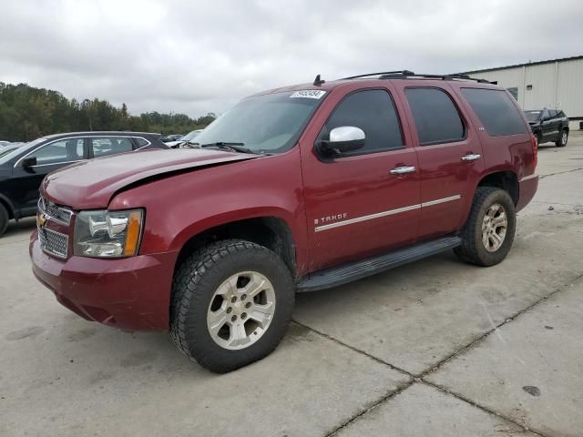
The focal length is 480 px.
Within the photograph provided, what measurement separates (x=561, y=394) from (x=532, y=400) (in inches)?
7.2

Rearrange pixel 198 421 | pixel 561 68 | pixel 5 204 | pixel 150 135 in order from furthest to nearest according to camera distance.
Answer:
pixel 561 68
pixel 150 135
pixel 5 204
pixel 198 421

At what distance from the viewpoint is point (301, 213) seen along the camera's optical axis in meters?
3.25

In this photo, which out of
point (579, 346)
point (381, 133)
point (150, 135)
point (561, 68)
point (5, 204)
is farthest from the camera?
point (561, 68)

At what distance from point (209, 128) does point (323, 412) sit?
274 cm

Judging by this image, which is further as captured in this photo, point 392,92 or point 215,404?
point 392,92

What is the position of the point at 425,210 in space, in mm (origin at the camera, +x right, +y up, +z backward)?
(1154, 67, -4094)

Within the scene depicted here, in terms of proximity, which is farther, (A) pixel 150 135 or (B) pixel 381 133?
(A) pixel 150 135

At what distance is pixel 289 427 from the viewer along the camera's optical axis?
246 cm

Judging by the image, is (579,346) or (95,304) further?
(579,346)

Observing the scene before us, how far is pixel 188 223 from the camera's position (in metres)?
2.73

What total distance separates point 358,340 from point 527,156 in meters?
3.10

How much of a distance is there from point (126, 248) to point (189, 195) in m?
0.46

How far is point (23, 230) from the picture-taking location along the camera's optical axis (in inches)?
316

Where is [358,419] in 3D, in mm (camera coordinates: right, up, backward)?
(350, -1051, -2494)

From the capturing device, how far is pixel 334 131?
3285mm

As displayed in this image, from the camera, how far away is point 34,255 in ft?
10.6

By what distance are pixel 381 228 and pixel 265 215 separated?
1.12m

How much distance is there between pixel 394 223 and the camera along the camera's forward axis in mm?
3865

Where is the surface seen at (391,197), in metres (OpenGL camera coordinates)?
(0.79, 0.17, -3.77)

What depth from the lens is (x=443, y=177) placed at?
13.7 ft

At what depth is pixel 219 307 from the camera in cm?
302

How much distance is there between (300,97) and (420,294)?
2.00 metres
